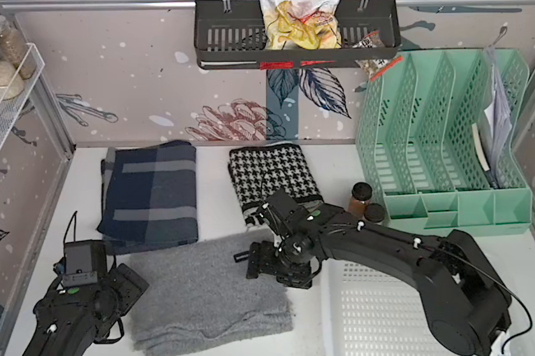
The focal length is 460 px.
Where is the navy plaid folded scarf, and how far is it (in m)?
(153, 186), 1.118 m
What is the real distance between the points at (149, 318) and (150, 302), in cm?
4.0
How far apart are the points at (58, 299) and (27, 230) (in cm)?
58.4
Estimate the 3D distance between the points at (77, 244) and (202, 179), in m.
0.493
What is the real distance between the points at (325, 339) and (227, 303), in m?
0.209
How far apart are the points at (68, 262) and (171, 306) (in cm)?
26.5
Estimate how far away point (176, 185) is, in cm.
112.4
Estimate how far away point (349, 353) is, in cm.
87.5
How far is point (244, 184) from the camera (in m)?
1.097
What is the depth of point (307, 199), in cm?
106.6
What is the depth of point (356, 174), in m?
1.167
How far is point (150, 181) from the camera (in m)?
1.136
